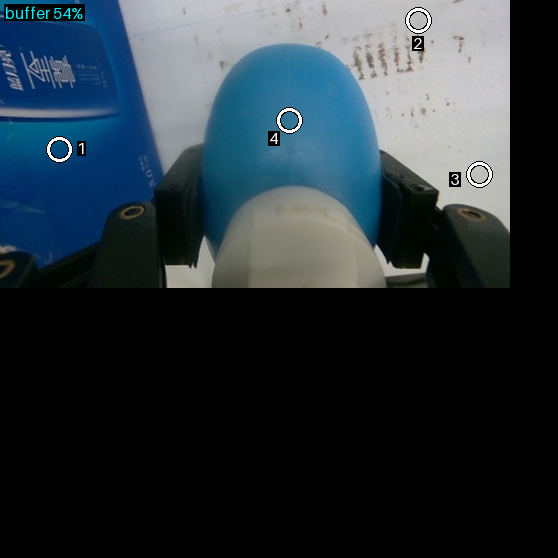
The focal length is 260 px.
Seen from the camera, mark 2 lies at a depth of 22.8 centimetres.
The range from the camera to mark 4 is 7.6 centimetres.
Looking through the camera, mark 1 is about 15.1 centimetres away.
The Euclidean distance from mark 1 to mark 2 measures 29.1 centimetres.
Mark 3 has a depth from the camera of 25.9 centimetres.
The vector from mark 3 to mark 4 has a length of 28.4 centimetres.
